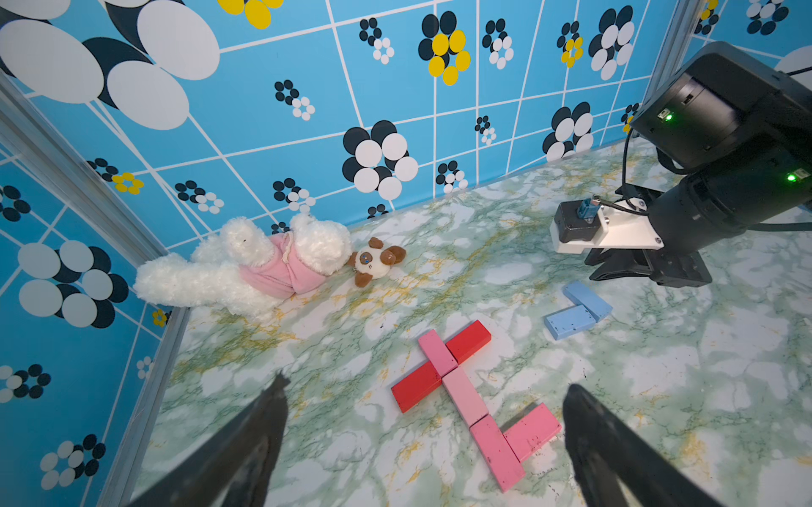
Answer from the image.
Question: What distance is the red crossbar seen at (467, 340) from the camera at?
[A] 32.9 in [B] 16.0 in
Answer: B

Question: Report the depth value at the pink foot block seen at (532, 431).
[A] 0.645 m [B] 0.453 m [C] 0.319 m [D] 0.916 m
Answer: C

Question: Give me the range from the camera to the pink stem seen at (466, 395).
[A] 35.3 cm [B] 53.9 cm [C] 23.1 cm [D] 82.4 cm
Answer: A

